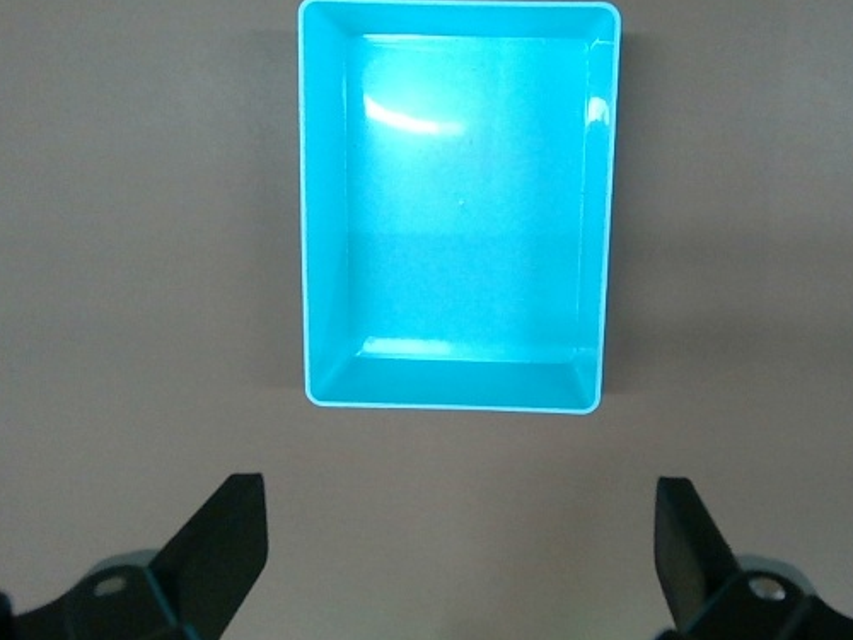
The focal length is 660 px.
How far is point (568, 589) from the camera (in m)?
0.675
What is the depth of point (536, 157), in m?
0.609
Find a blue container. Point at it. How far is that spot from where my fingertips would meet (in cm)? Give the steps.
Where the fingertips would meet: pixel (460, 515), depth ≈ 16.4 cm
Blue container: pixel (456, 120), depth ≈ 60.4 cm
Ahead = object depth − fingertip depth = 60.4 − 16.4 = 44.0 cm
Right of the fingertips ≈ -3.1 cm
Down from the fingertips ≈ -19.4 cm
Total distance = √(ahead² + right² + down²) = √(44.0² + (-3.1)² + (-19.4)²) = 48.2 cm
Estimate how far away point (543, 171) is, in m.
0.611
